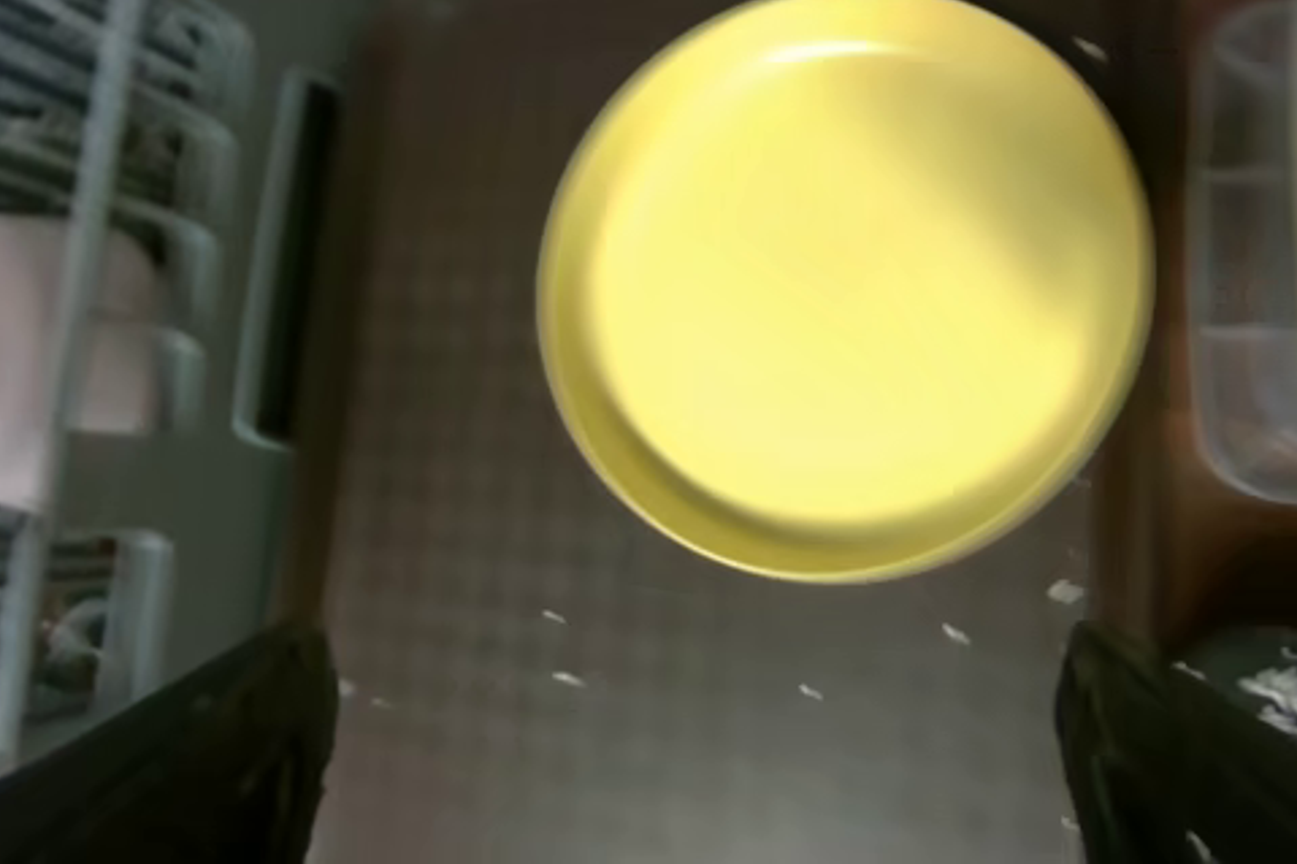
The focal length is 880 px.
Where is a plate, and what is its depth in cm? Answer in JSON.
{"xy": [846, 269], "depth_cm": 28.3}
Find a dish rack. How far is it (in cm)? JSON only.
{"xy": [161, 63], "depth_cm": 30.1}
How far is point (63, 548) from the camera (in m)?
0.28
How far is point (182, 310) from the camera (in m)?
0.31
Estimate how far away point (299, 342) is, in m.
0.35
